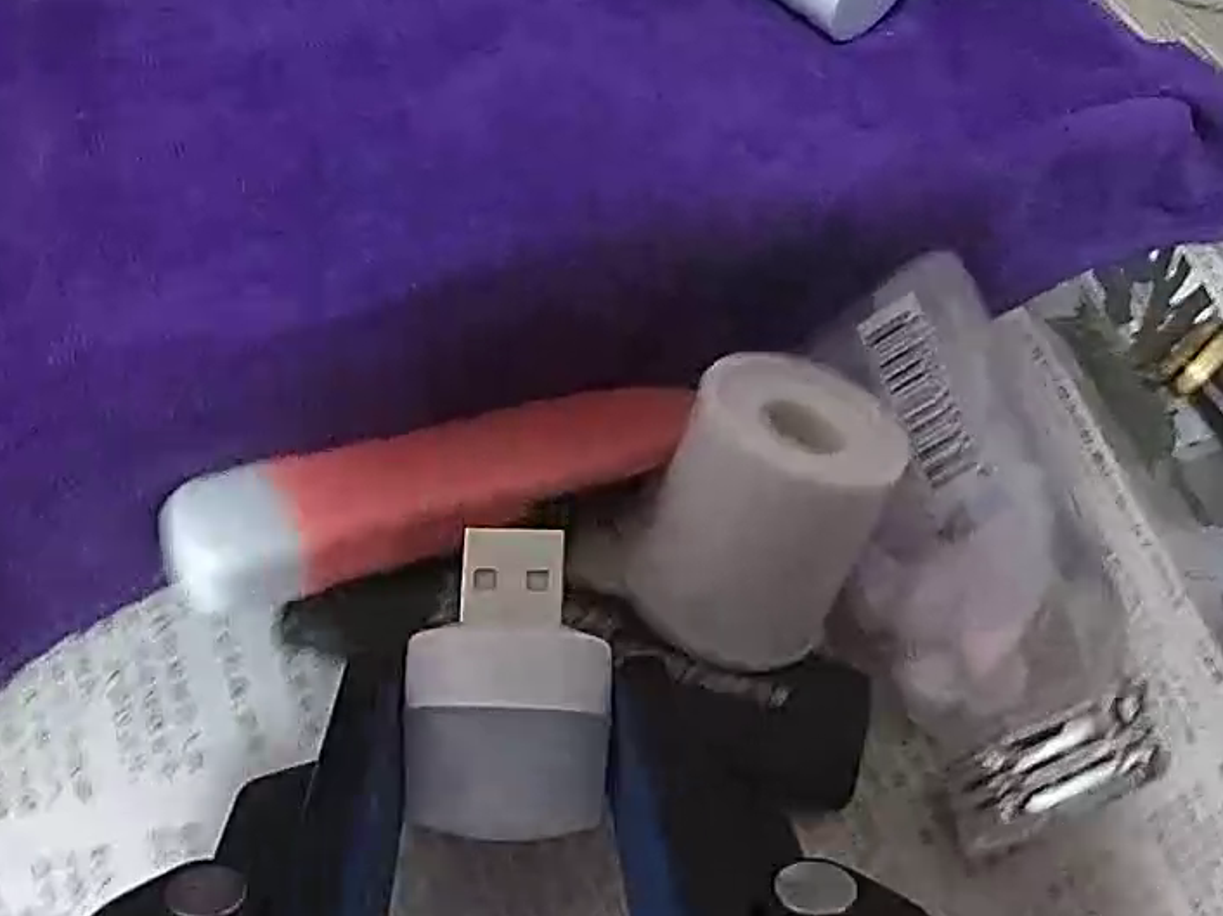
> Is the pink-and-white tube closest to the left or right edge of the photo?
left
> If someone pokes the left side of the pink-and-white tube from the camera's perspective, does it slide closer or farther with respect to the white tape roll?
closer
